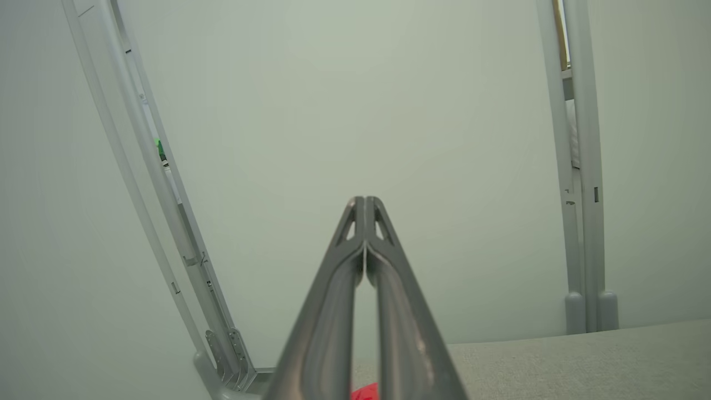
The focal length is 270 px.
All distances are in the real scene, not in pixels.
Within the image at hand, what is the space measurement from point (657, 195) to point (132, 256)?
121.5 centimetres

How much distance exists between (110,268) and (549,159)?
3.365 ft

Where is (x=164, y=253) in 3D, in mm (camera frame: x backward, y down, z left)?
(-738, 175, 528)

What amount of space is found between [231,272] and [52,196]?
0.455m

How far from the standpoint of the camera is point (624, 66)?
1.710 feet

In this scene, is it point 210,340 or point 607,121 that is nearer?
point 607,121

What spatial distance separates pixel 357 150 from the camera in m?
0.672

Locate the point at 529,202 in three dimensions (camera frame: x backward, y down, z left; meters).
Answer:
(-0.621, 0.028, -0.403)

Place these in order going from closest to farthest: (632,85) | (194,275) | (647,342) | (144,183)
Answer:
(647,342)
(632,85)
(144,183)
(194,275)

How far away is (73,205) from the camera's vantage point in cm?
55.7

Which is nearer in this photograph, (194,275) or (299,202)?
(299,202)

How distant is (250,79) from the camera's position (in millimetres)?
685

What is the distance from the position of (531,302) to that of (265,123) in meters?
0.816

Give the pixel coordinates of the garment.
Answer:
(366, 392)

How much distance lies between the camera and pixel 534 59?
561mm

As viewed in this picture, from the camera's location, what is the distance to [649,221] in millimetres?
566

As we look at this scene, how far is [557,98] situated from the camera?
0.567m

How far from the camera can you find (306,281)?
78.1 centimetres
